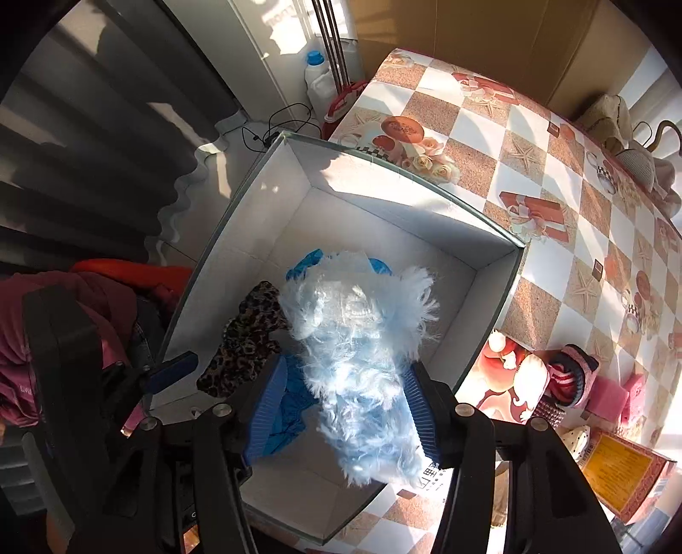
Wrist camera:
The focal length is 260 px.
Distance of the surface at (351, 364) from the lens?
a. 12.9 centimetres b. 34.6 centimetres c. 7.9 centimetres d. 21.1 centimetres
a.
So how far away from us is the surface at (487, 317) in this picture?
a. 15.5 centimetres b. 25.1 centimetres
a.
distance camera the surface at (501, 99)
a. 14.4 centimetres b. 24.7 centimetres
b.
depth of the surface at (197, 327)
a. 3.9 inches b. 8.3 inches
b.
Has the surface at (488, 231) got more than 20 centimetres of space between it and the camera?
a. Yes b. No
b.
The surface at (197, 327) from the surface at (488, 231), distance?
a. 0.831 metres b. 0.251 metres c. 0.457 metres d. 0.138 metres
b.
